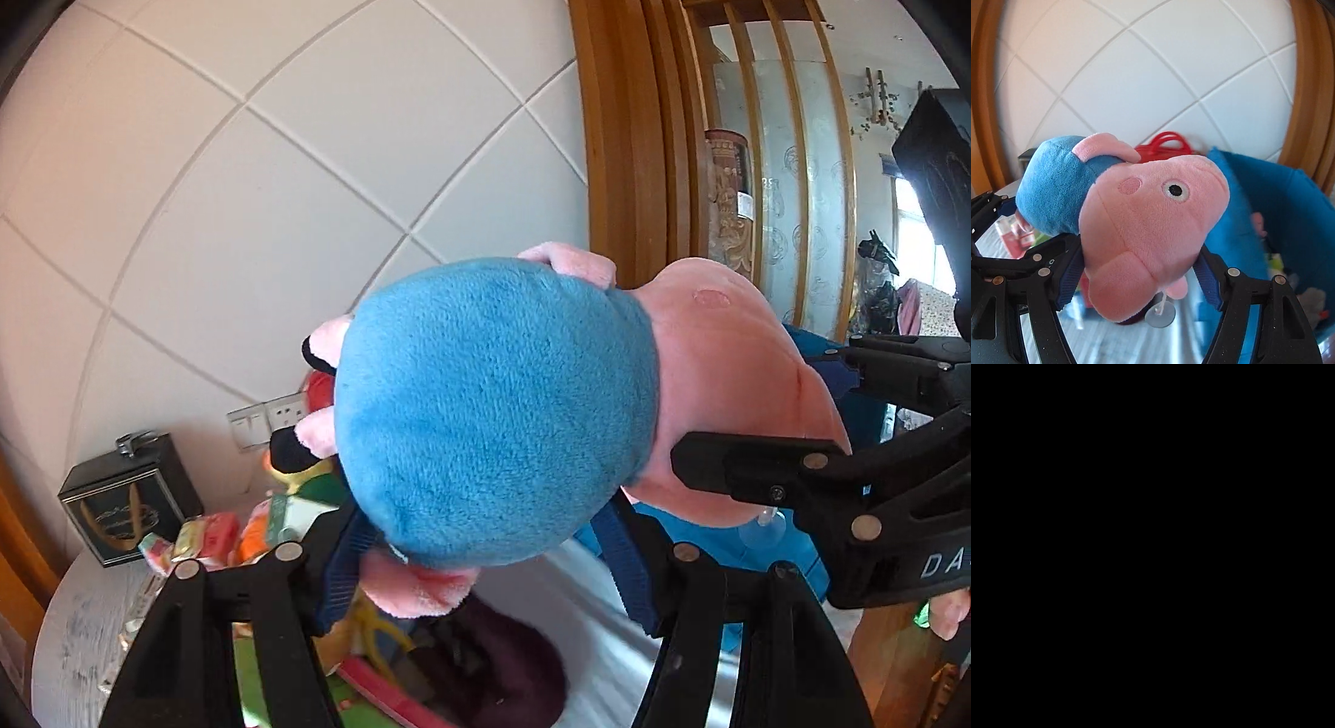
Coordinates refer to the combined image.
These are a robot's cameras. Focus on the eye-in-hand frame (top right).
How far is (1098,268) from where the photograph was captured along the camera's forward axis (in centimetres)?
8.0

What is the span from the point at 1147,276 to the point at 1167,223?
29 mm

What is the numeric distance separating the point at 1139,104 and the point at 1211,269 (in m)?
0.67

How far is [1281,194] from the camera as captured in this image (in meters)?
0.54

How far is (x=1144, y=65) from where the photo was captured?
0.55m

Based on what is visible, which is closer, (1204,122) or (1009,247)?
(1009,247)

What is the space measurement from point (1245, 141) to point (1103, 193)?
75.9cm

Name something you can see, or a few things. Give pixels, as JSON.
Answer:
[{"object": "red case", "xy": [1168, 144]}, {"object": "clear suction cup", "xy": [1160, 318]}, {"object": "open blue storage box", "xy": [1305, 224]}]

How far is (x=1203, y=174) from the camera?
0.10m

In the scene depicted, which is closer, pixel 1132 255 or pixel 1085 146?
pixel 1132 255

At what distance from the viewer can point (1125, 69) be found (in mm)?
561

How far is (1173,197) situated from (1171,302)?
0.41m

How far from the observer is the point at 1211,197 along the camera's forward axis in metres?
0.09

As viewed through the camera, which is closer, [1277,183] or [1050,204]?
[1050,204]

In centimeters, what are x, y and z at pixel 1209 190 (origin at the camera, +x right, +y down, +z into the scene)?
(3.2, 0.4, 9.4)

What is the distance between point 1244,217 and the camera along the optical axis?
0.790 ft

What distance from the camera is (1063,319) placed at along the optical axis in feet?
0.92

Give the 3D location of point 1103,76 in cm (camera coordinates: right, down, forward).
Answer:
(-18.5, -42.6, 57.5)
